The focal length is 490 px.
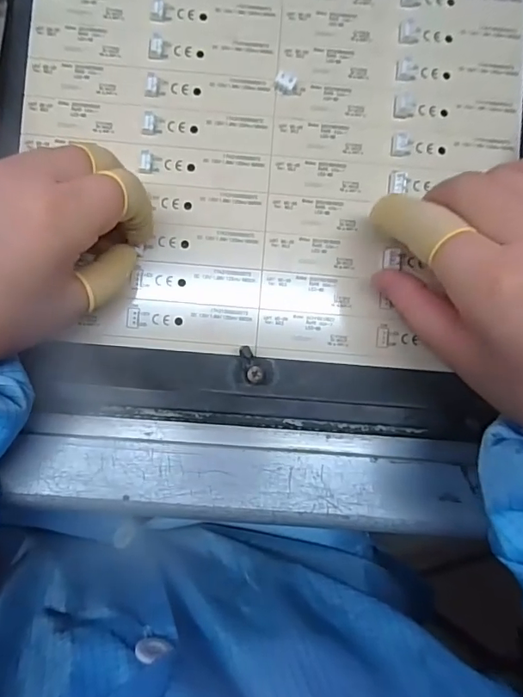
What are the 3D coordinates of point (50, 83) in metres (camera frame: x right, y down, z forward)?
(-0.110, -0.138, 0.245)

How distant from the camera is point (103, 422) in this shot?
24.4 centimetres

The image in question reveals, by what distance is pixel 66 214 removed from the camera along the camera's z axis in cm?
17.3

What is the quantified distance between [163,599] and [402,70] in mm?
323

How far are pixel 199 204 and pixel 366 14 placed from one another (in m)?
0.135

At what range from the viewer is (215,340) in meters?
0.257

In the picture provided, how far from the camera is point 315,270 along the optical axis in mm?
263

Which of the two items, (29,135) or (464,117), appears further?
(464,117)

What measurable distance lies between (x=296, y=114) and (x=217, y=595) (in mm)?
276

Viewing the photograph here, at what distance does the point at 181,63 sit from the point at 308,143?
78 mm

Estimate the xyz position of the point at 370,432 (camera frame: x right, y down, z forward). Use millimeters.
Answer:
(56, 44, 267)

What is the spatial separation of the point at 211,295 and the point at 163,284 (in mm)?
26

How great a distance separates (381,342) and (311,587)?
16.1 centimetres

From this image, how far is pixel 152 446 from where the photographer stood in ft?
0.793

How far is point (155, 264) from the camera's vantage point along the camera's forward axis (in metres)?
0.252

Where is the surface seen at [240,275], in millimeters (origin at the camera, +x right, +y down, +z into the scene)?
(-12, -38, 258)

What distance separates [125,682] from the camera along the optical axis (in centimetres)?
21.7

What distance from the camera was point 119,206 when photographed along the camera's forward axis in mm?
190

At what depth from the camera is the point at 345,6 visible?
0.874 ft
